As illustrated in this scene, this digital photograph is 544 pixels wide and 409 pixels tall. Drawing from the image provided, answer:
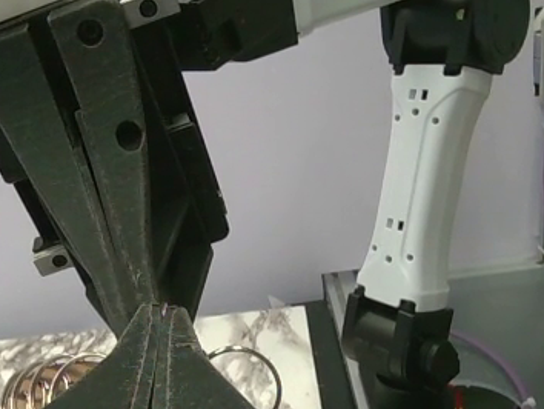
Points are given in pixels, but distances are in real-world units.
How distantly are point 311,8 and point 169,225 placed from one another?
0.19 meters

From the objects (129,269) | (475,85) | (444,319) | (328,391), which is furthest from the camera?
(328,391)

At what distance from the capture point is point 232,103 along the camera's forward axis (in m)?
0.76

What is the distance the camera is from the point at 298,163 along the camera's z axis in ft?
2.63

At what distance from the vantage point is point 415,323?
493 millimetres

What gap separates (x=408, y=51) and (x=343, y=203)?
0.36m

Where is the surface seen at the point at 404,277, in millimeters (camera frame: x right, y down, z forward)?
(106, 60, 501)

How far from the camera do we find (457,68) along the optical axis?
1.535ft

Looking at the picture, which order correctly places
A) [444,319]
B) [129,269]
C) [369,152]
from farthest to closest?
[369,152] > [444,319] > [129,269]

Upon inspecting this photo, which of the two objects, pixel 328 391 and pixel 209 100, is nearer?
pixel 328 391

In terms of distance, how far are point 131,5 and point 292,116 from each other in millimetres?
587

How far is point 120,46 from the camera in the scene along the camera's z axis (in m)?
0.18

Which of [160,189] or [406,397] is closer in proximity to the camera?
[160,189]

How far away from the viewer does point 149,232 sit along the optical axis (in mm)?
180

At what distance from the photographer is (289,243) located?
84.3 centimetres

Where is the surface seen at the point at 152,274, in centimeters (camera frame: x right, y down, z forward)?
(-3.6, 2.1, 17.6)

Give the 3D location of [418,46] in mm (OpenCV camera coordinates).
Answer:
(109, -118, 481)

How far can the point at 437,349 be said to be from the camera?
498 millimetres

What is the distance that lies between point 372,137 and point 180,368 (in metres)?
0.72

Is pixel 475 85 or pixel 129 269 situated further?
pixel 475 85

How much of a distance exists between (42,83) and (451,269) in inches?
29.46

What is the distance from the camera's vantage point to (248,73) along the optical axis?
75.1cm

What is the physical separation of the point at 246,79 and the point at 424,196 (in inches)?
13.25
